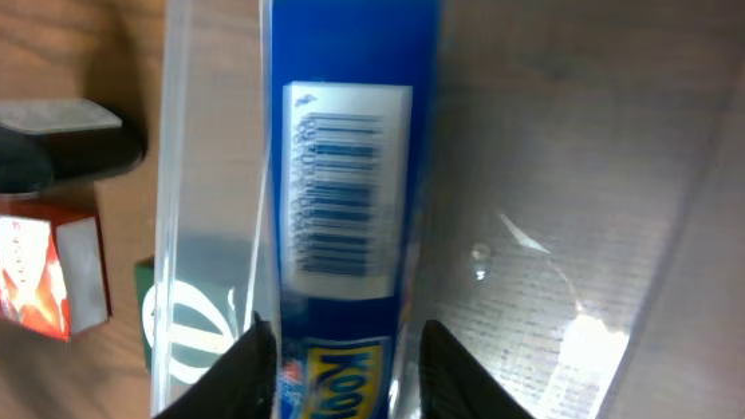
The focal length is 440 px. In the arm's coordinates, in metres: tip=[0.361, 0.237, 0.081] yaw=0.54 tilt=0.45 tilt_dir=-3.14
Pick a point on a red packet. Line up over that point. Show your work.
Red packet: at (31, 242)
Where the gripper would land: (434, 241)
Gap right in the image ≈ -0.210 m
Gap up in the image ≈ -0.018 m
Image right, in the arm's axes = (cos(yaw), sin(yaw)) = (cos(0.54), sin(0.54)) = (0.858, 0.514)
Image up, in the arm's axes = (-sin(yaw), cos(yaw)) = (-0.514, 0.858)
Move = gap right × image right + gap up × image up = -0.210 × (0.858, 0.514) + (-0.018) × (-0.514, 0.858) = (-0.171, -0.123) m
New position = tip + move = (0.361, 0.237) + (-0.171, -0.123) = (0.190, 0.114) m
Length of the move = √((-0.171)² + (-0.123)²) = 0.211 m
Lined up before moving (within 0.02 m)? 0.211 ≥ 0.02, so no
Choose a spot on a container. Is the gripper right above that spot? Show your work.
Container: at (596, 279)
Where the gripper would land: (434, 241)
Gap right in the image ≈ 0.059 m
Gap up in the image ≈ -0.006 m
Image right, in the arm's axes = (cos(yaw), sin(yaw)) = (cos(0.54), sin(0.54)) = (0.858, 0.514)
Image up, in the arm's axes = (-sin(yaw), cos(yaw)) = (-0.514, 0.858)
Move = gap right × image right + gap up × image up = 0.059 × (0.858, 0.514) + (-0.006) × (-0.514, 0.858) = (0.054, 0.025) m
New position = tip + move = (0.361, 0.237) + (0.054, 0.025) = (0.415, 0.262) m
Length of the move = √(0.054² + 0.025²) = 0.060 m
Lined up (within 0.02 m)? 0.060 ≥ 0.02, so no
